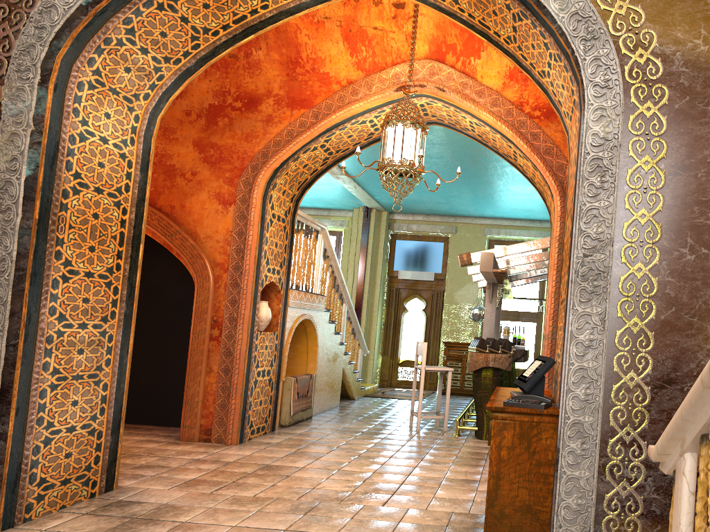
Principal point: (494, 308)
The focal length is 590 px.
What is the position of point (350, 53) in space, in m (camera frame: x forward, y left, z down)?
(7.00, 1.79, -3.02)

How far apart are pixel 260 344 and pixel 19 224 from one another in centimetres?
368

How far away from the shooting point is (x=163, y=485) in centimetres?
514

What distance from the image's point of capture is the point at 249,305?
280 inches

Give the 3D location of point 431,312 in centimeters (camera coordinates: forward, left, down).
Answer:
(1508, 168, 11)

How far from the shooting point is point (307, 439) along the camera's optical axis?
7.63m

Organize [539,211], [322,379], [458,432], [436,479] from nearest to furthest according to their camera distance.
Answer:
[436,479] < [458,432] < [322,379] < [539,211]

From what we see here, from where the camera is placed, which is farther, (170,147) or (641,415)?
(170,147)

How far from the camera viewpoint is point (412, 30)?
6.25 meters

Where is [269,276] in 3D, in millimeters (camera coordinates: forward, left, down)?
(7575, 2932, -414)

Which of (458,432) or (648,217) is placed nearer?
(648,217)

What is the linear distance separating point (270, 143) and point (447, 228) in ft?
25.7

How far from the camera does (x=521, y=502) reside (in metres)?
3.78

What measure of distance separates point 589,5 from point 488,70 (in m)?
3.43

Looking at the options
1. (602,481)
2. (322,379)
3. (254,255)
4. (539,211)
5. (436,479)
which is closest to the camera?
(602,481)

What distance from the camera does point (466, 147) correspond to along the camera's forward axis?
9.35 metres

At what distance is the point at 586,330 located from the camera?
3628mm

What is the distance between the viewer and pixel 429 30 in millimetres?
6798

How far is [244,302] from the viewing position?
7023mm

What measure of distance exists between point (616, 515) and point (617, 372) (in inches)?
34.9

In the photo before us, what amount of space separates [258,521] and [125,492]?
1.39m

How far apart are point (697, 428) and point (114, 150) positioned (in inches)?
188
